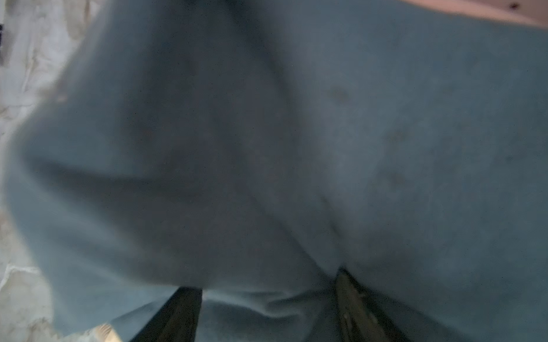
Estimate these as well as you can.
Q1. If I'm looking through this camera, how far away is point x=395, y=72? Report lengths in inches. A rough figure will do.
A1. 3 inches

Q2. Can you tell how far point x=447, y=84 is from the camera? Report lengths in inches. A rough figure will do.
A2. 3 inches

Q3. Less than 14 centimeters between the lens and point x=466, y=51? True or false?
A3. true

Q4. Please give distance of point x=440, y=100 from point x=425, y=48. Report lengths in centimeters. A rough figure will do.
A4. 2 centimeters

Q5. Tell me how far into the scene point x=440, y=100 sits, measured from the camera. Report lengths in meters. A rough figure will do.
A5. 0.07 meters

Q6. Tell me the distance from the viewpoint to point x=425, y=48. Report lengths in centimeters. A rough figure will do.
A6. 7 centimeters

